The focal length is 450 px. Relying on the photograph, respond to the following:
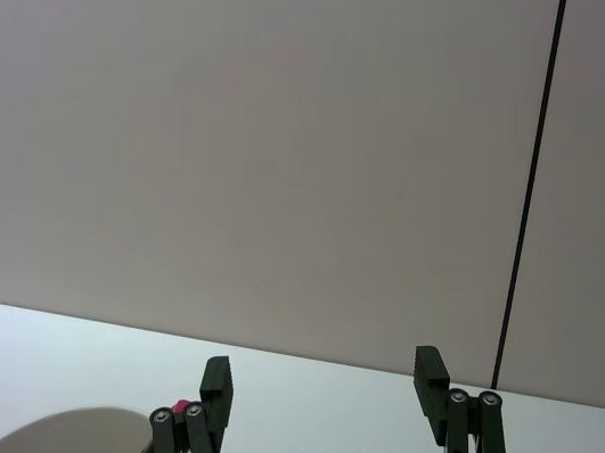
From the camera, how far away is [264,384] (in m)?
0.437

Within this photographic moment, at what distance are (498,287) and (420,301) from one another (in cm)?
7.3

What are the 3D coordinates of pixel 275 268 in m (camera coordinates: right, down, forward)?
(-0.028, 0.043, 0.465)

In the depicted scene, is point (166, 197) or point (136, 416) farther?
point (166, 197)

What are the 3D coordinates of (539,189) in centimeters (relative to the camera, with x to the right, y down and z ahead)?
(20.5, -3.2, 37.9)

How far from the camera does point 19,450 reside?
0.214 m

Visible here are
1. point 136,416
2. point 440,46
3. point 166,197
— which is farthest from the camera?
point 166,197

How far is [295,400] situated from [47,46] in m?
0.411

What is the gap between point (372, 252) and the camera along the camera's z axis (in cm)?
43.4

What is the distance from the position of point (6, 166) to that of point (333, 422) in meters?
0.436

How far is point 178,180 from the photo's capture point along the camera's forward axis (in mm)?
465

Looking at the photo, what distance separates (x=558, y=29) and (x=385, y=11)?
0.436 feet

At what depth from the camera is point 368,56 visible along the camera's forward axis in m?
0.383

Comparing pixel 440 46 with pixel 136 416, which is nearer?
pixel 136 416

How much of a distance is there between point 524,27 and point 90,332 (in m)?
0.512

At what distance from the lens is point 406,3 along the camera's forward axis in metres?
0.353

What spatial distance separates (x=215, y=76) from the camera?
42.4cm

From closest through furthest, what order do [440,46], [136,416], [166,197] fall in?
[136,416] < [440,46] < [166,197]

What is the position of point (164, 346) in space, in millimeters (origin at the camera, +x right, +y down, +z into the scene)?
(-148, 130, 484)

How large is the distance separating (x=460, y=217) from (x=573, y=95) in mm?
134

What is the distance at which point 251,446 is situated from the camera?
1.237 ft

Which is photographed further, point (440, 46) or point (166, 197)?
point (166, 197)

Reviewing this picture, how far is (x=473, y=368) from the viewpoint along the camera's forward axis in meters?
0.440
